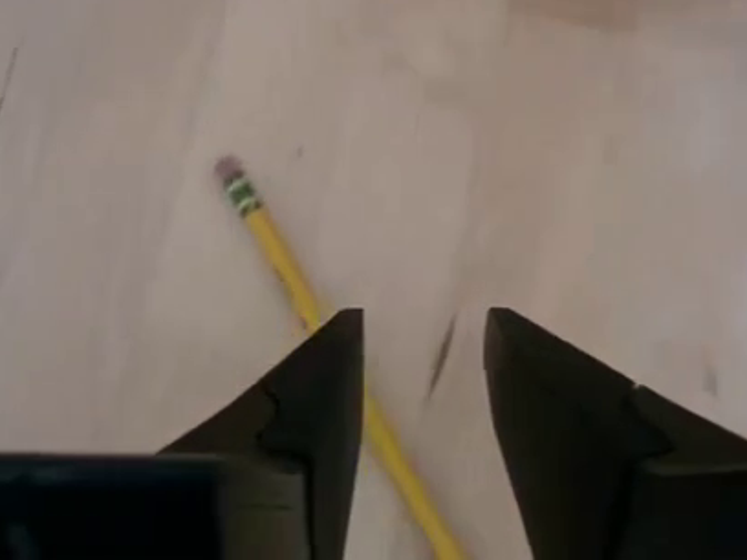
To grasp the pencil at x=297, y=284, the jaws have to slide left.
In camera coordinates, the pencil at x=297, y=284 has a depth of 18.5 centimetres.
